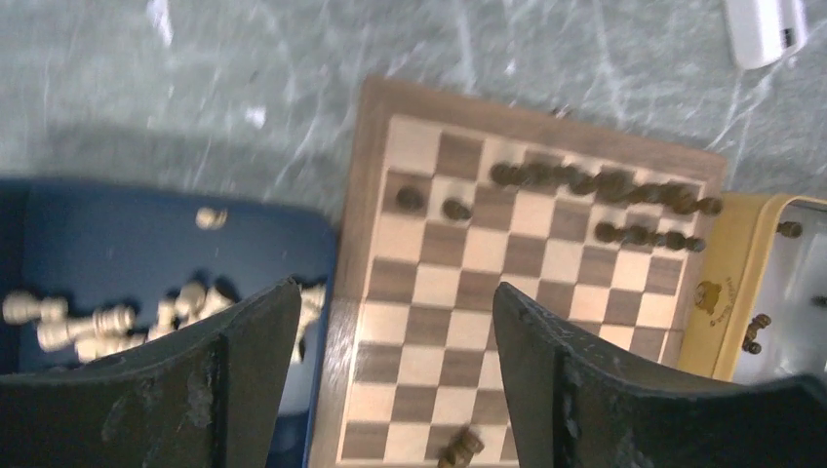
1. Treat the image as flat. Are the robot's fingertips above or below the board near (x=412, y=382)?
Above
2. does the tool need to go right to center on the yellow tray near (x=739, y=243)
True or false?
True
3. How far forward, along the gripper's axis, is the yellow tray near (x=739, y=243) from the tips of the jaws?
0.12 m
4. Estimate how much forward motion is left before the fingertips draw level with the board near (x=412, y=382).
0.03 m
